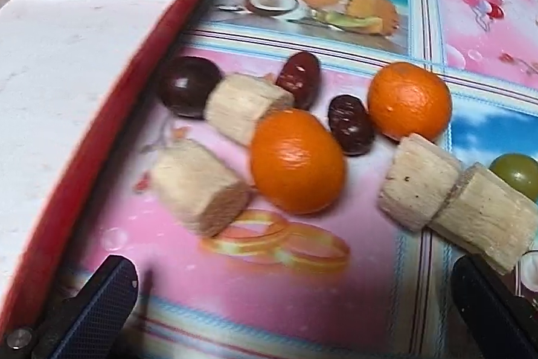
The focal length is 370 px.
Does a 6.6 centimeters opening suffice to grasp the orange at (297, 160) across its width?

Yes.

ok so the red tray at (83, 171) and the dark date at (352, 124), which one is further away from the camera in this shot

Of the red tray at (83, 171) and the dark date at (352, 124), the more distant from the viewpoint is the dark date.

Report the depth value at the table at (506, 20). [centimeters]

The depth of the table at (506, 20) is 22.8 centimeters.

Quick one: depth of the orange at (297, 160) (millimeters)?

The orange at (297, 160) appears at a camera distance of 120 millimeters.

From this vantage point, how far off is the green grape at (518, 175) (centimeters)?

From where the picture was taken, the green grape at (518, 175) is about 12.9 centimeters away.

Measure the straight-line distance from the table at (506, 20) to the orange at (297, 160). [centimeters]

The direct distance between the table at (506, 20) and the orange at (297, 160) works out to 21.2 centimeters.

